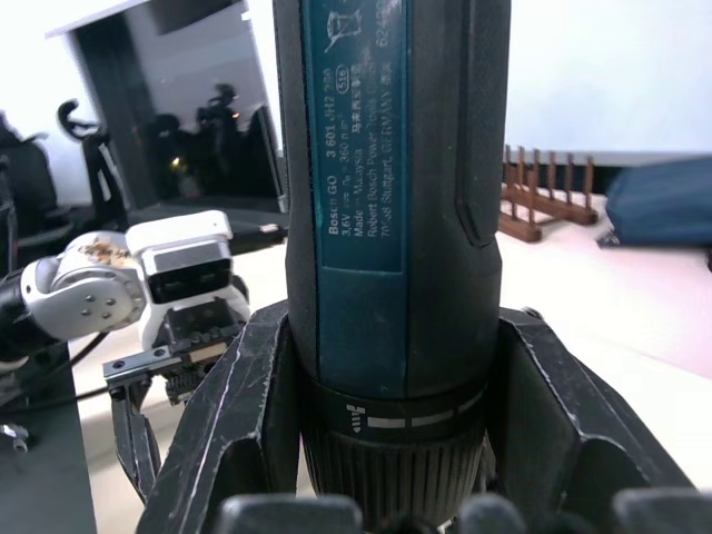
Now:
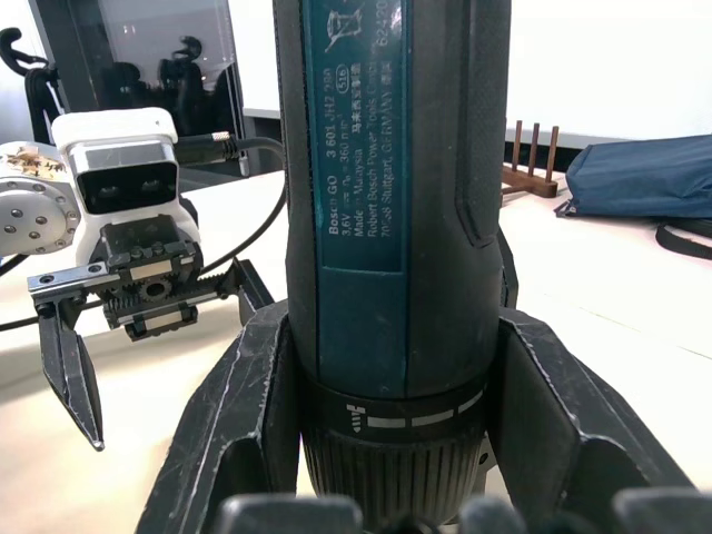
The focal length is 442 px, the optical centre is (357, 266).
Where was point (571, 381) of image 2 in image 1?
on the gripper
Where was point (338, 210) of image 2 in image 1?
moved
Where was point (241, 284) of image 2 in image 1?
hidden
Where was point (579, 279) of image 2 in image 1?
[627, 320]
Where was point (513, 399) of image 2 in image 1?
on the gripper
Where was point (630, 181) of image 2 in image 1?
[672, 209]
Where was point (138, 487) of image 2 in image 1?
out of view
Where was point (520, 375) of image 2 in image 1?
on the gripper
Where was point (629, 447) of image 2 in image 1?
on the gripper
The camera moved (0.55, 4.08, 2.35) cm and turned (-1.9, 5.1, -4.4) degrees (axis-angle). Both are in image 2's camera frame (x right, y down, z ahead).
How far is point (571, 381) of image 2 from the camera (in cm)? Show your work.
Match in image 1: it moves with the camera, so can't triangulate
Depth ≈ 6.4 cm
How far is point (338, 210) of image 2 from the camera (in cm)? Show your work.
Match in image 1: it moved, so can't triangulate
Depth ≈ 6.4 cm
